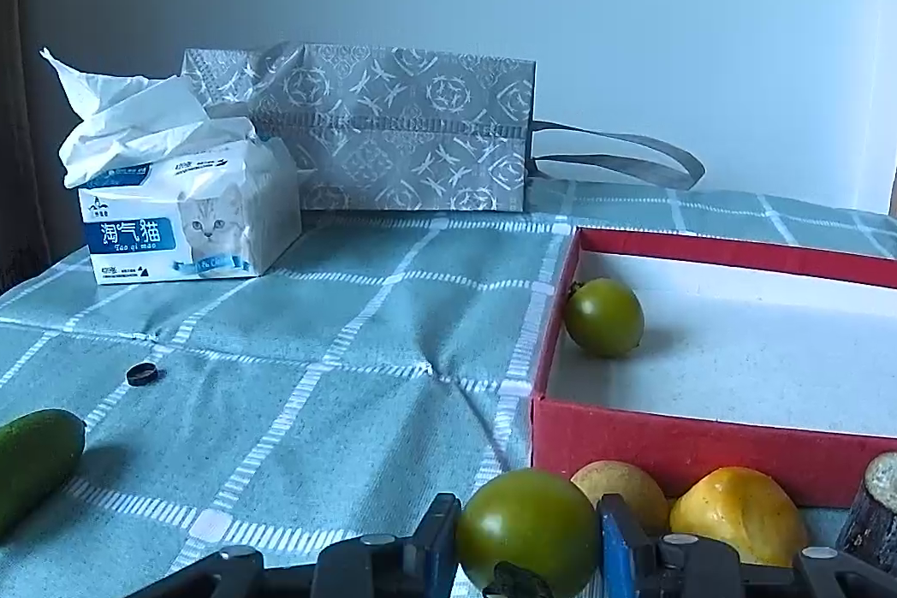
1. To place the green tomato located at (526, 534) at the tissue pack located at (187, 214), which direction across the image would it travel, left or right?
Left
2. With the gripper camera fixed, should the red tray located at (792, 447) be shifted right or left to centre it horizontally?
Left
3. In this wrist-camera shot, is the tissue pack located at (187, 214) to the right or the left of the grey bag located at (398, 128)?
Left
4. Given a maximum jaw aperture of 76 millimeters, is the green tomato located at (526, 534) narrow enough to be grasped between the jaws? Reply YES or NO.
YES
